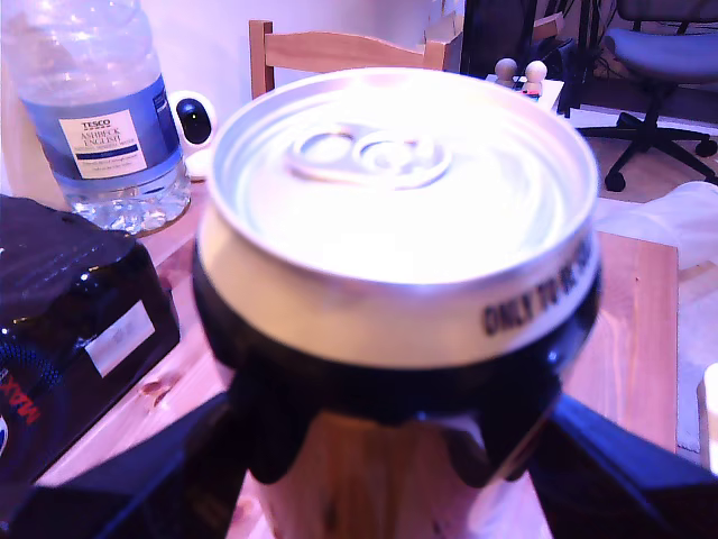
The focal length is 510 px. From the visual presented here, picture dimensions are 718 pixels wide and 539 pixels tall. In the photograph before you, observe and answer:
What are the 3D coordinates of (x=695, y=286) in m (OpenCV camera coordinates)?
(1.080, 0.037, 1.678)

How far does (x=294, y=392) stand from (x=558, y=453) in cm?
6.3

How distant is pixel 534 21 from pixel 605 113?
63.8 centimetres

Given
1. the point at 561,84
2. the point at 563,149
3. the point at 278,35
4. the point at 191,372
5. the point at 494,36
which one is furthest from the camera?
the point at 494,36

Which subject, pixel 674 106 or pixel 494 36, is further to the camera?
pixel 674 106

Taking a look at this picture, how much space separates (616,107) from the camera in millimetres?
2708

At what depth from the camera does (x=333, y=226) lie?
5.8 cm

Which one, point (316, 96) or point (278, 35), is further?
point (278, 35)

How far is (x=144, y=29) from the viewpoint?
55.6 cm

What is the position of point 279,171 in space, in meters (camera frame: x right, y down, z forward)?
(-0.011, -0.014, 0.067)

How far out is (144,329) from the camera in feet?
1.495

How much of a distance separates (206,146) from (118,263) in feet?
1.172

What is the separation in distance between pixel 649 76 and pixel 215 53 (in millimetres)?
1743

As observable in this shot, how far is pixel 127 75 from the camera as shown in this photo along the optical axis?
54.5 centimetres

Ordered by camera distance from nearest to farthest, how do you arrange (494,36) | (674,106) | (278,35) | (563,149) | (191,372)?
(563,149) < (191,372) < (278,35) < (494,36) < (674,106)

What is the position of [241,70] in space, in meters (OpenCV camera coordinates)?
(-0.223, -0.366, 0.910)

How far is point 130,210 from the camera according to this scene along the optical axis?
0.622 metres

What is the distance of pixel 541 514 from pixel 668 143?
7.855 feet

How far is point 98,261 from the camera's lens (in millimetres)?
416

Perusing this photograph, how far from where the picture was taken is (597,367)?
46.9 centimetres

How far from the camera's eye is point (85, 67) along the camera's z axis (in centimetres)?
51.9

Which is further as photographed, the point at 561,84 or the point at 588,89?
the point at 588,89

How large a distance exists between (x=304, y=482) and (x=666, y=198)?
1890mm
